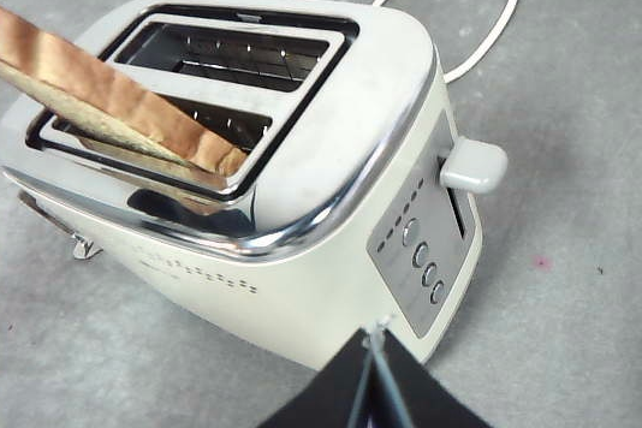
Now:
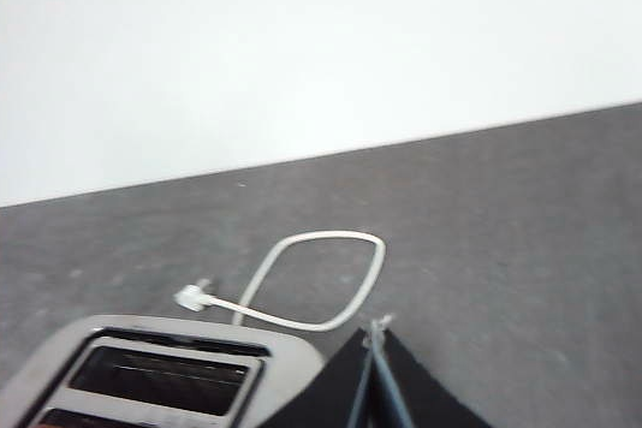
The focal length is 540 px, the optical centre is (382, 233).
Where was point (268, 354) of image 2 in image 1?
[356, 29]
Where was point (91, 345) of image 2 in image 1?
[145, 22]
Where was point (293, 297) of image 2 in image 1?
hidden
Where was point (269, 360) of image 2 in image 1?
[355, 36]
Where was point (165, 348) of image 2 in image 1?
[230, 23]
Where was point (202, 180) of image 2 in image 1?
out of view
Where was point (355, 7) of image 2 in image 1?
out of view
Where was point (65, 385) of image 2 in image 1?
[111, 59]
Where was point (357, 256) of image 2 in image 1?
[483, 6]
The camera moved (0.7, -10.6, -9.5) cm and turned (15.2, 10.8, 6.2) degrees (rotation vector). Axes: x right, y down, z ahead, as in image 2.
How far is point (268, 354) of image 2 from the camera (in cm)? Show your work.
Same point in image 1: (356, 29)
Lens distortion: small
Corrected for the turn = (356, 29) rotated by (-15.2, -10.8, -6.2) degrees = (242, 187)
Disparity in y = 187 - 354 = -167 px
Pixels from centre = 187 - 233 = -46 px
Depth = (focal length * move down - pixels from centre * move ahead) / disparity = (540 * (-10.6) - (-46) * (-9.5)) / (-167) = (-5724 - 437) / (-167) = -6161 / (-167) = 36.9 cm
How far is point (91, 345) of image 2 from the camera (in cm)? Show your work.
Same point in image 1: (145, 22)
Lens distortion: small
Corrected for the turn = (145, 22) rotated by (-15.2, -10.8, -6.2) degrees = (15, 194)
Disparity in y = 194 - 345 = -151 px
Pixels from centre = 194 - 233 = -39 px
Depth = (focal length * move down - pixels from centre * move ahead) / disparity = (540 * (-10.6) - (-39) * (-9.5)) / (-151) = (-5724 - 370.5) / (-151) = -6094.5 / (-151) = 40.4 cm
